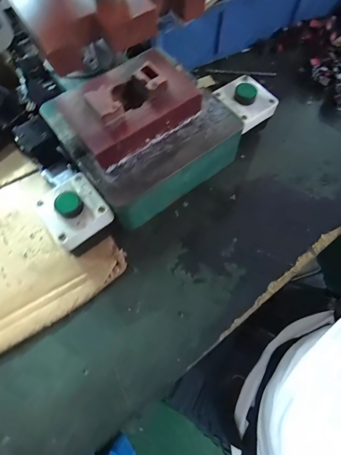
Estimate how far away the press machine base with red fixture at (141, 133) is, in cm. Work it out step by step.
Endpoints: (89, 181), (212, 95)
True size ~ 18.9 cm
Size in the image = sqrt((212 - 89)**2 + (181 - 95)**2) = 150 px
Focal length ~ 280 px
Distance = focal length * true size / size in the image = 280 * 18.9 / 150 = 35.3 cm
